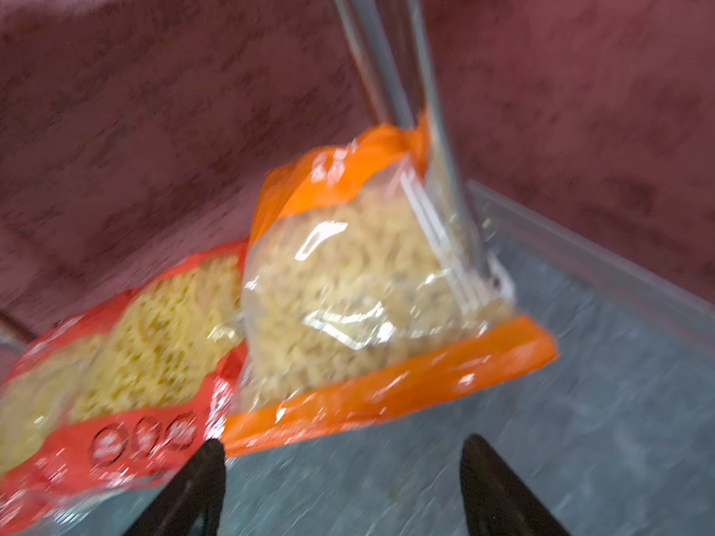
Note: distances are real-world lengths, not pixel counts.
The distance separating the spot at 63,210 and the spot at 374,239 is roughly 42.1 centimeters.
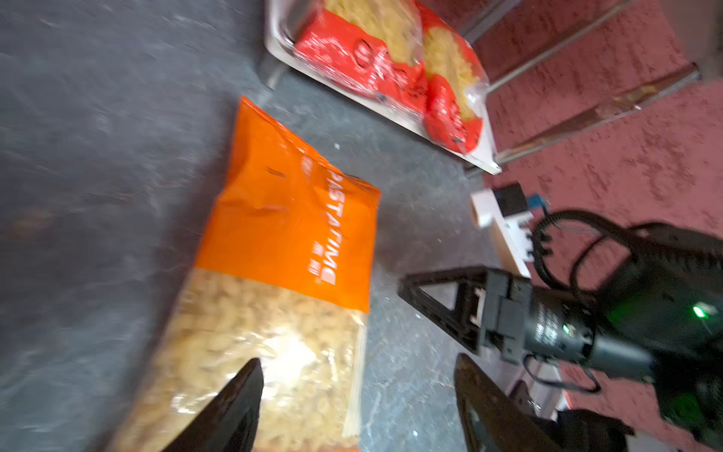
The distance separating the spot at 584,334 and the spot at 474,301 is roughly 9.0 centimeters.
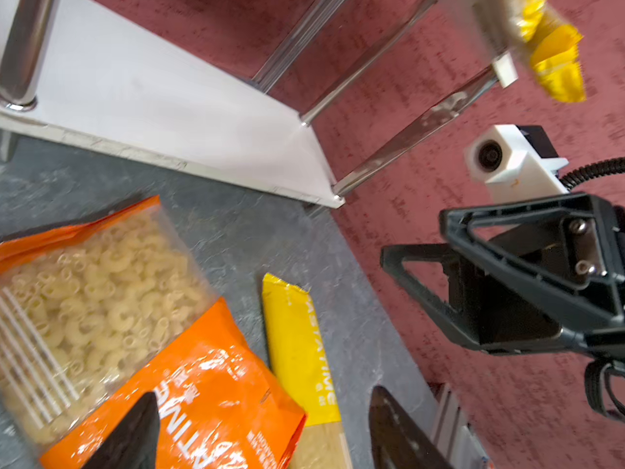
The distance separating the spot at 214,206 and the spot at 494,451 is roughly 66.2 centimeters.
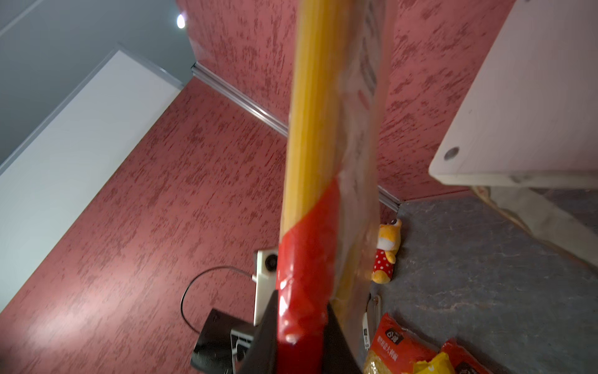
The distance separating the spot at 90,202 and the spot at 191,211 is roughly 29.9 centimeters.
